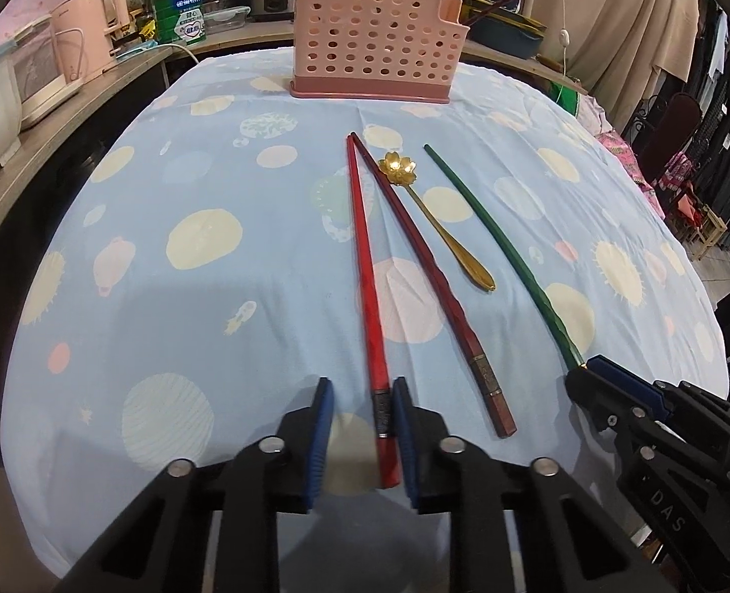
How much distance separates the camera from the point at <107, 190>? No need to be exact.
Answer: 7 inches.
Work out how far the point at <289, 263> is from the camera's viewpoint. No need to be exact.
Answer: It's 6 inches away.
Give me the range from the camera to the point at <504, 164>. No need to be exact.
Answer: I'd estimate 9 inches.
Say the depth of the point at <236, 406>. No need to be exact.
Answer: Estimated at 5 inches.
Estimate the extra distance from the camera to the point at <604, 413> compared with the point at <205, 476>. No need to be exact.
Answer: Roughly 2 inches farther from the camera.
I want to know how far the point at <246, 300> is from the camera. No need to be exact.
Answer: It's about 6 inches away.
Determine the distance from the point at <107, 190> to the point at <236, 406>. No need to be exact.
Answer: That's roughly 9 inches.
